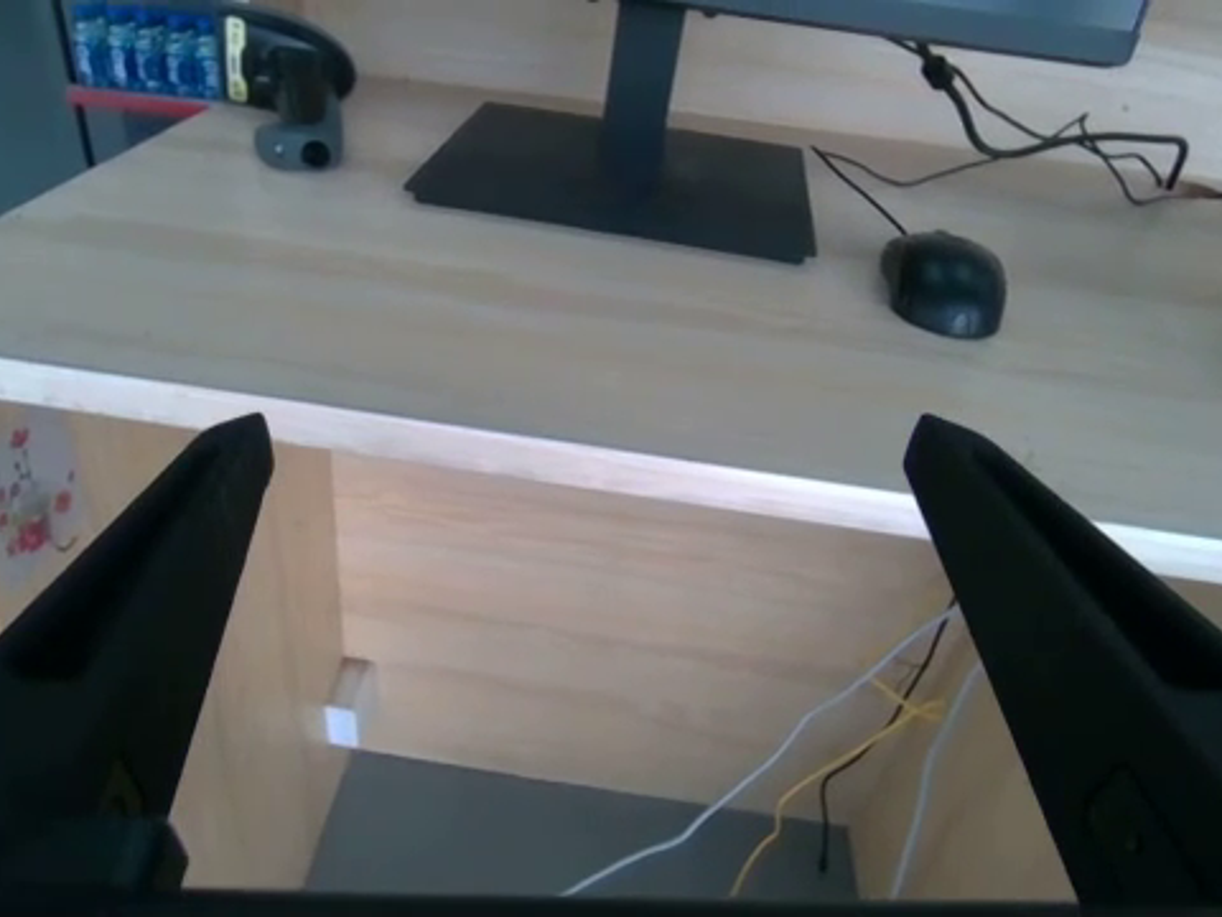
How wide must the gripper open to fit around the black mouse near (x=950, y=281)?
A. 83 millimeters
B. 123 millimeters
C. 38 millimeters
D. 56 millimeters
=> D
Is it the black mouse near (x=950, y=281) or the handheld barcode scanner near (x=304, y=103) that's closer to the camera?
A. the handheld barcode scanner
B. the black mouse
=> B
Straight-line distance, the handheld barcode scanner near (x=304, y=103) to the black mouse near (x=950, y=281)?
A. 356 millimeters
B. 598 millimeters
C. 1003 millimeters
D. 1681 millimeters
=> A
